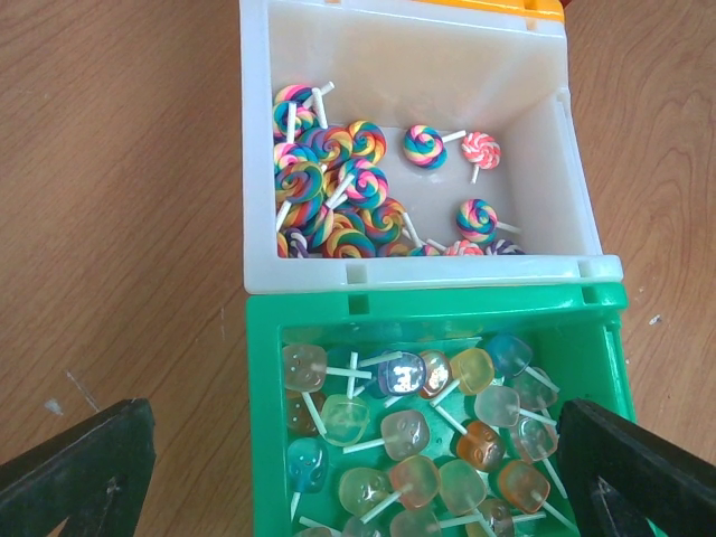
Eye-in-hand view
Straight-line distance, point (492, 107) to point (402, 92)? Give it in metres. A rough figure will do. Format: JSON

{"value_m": 0.06}

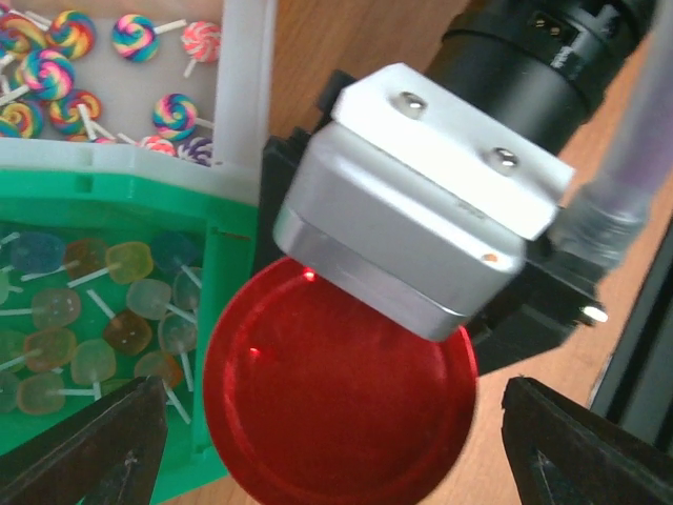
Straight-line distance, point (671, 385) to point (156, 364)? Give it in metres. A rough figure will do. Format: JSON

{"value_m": 0.28}

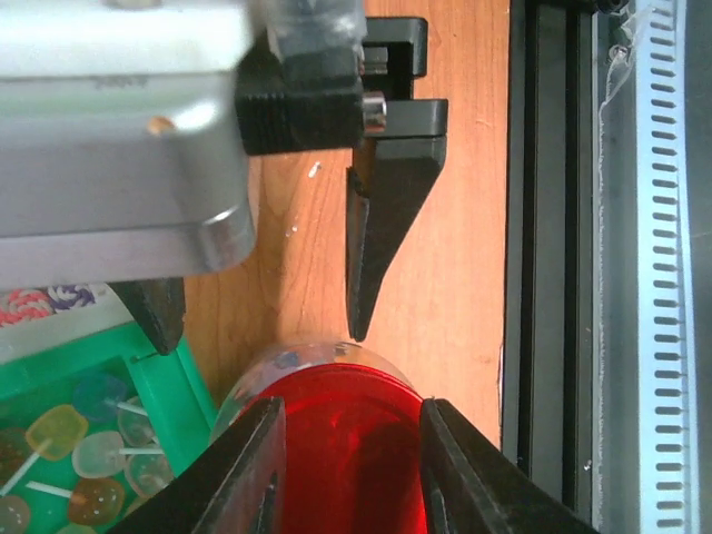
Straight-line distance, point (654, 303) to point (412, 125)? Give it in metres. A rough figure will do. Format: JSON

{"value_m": 0.24}

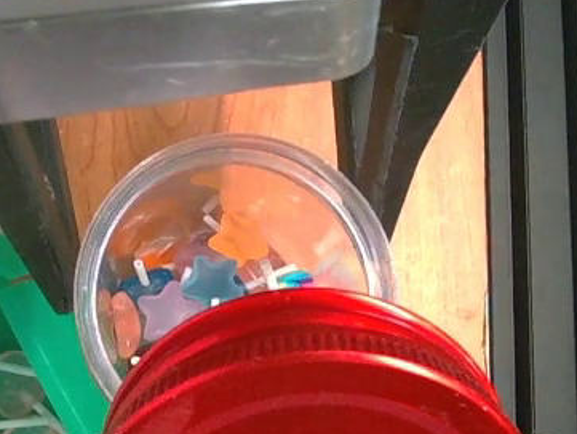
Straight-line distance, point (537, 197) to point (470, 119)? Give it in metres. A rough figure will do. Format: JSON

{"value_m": 0.05}

